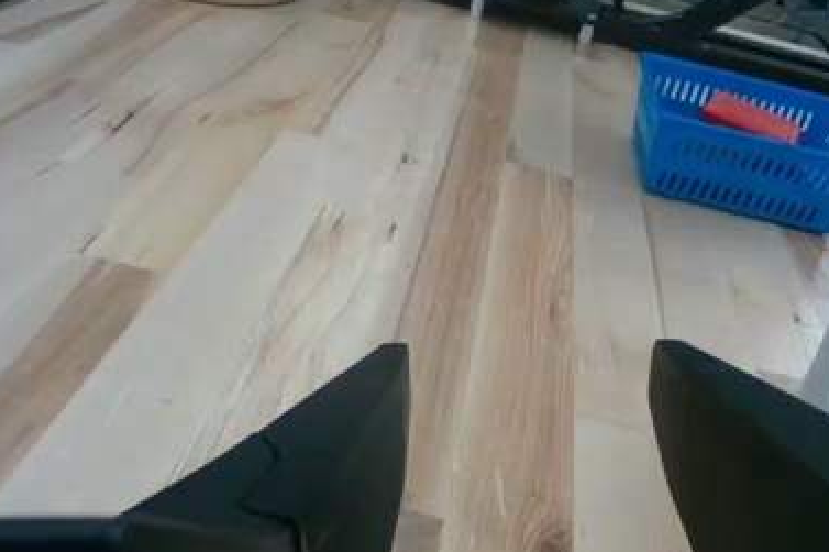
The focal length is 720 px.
> Could you estimate how far the blue tray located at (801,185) is from the camera?
Somewhere near 442 millimetres.
> I need to center on the blue tray. Shift left or right?
I'm going with right.
